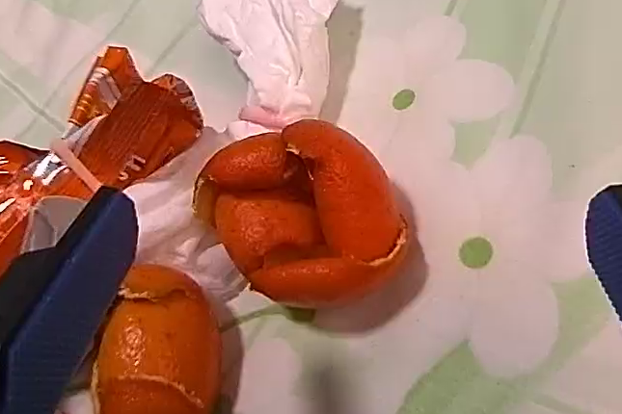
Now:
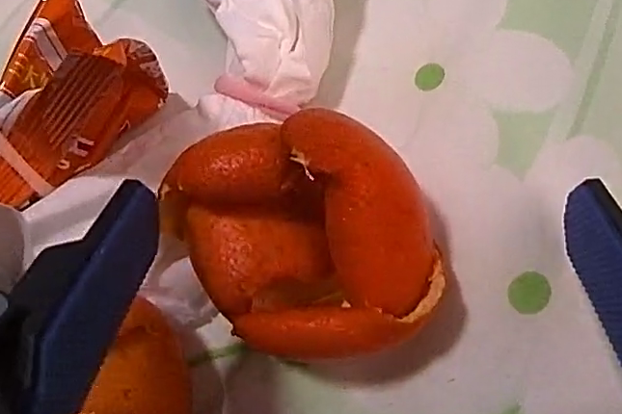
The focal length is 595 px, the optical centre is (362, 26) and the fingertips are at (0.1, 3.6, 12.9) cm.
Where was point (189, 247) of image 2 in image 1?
[220, 229]
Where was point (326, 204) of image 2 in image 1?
[313, 182]
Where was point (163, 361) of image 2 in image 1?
[199, 318]
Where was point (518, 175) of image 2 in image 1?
[468, 167]
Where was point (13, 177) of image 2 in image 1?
[82, 187]
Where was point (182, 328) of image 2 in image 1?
[216, 300]
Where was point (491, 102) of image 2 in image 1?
[450, 114]
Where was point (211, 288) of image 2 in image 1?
[235, 253]
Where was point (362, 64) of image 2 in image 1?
[353, 93]
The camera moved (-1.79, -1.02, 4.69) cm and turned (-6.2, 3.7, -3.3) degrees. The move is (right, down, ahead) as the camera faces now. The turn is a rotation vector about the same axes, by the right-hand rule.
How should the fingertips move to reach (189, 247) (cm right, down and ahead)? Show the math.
In image 1: (220, 229)
Lens distortion: large, but it mostly cancels out here
Corrected for the turn = (220, 229) rotated by (6.2, -3.7, 3.3) degrees = (174, 153)
Shift in y = 153 - 247 = -94 px
Pixels from centre = 153 - 26 = 127 px
Depth = (focal length × move down - pixels from centre × move ahead) / shift = (595 × (-1.02) - 127 × 4.69) / (-94) = (-606.9 - 595.63) / (-94) = -1202.53 / (-94) = 12.8 cm
Right of the camera ≈ -4.1 cm
Down from the camera ≈ 5.2 cm
From the fingertips = (right, down, depth) - fingertips = (-4.1, 5.2, 12.8) - (0.1, 3.6, 12.9) = (-4.2, 1.6, -0.1) cm
Would closing now pinch that exact spot? maybe
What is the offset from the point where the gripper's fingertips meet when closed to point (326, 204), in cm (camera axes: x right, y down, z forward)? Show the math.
In image 1: (313, 182)
Lens distortion: small
Corrected for the turn = (313, 182) rotated by (6.2, -3.7, 3.3) degrees = (269, 112)
Shift in y = 112 - 204 = -92 px
Pixels from centre = 112 - 26 = 86 px
Depth = (focal length × move down - pixels from centre × move ahead) / shift = (595 × (-1.02) - 86 × 4.69) / (-92) = (-606.9 - 403.34) / (-92) = -1010.24 / (-92) = 11.0 cm
Right of the camera = (x - centre x) × depth / focal length = (326 - 362) × 11.0 / 595 = -0.7 cm
Down from the camera = (y - centre y) × depth / focal length = (204 - 26) × 11.0 / 595 = 3.3 cm
From the fingertips = (right, down, depth) - fingertips = (-0.7, 3.3, 11.0) - (0.1, 3.6, 12.9) = (-0.8, -0.3, -1.9) cm
Would closing now pinch that exact spot? yes
